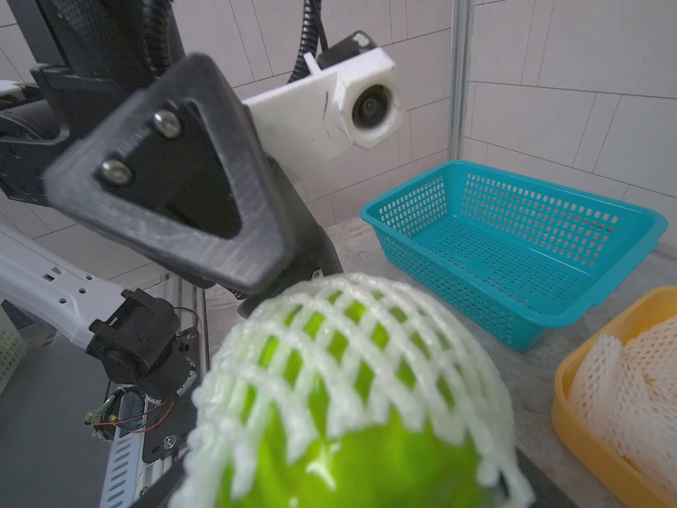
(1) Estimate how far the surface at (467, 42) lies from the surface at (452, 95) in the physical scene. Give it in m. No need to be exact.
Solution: 0.10 m
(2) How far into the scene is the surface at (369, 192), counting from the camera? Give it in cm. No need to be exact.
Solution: 78 cm
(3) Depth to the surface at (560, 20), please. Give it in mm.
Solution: 489 mm
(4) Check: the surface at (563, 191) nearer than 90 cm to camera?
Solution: yes
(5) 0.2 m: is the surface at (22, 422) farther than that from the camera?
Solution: yes
